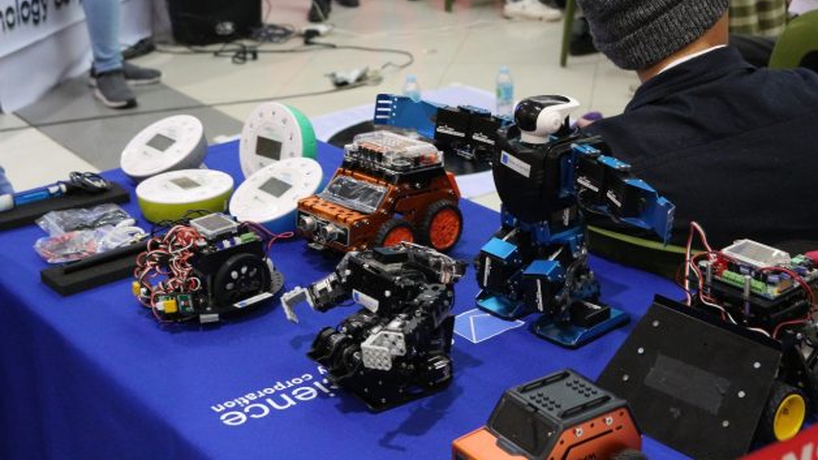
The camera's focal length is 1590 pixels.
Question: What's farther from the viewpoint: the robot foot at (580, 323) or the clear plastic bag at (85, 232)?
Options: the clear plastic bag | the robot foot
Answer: the clear plastic bag

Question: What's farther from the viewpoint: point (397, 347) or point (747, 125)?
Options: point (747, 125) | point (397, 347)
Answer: point (747, 125)

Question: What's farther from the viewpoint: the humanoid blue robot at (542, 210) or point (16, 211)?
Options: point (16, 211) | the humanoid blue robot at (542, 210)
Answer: point (16, 211)

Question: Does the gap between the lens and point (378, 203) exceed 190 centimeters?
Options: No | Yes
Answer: Yes

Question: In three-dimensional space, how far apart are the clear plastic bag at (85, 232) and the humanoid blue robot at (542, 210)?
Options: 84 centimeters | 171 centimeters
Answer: 84 centimeters

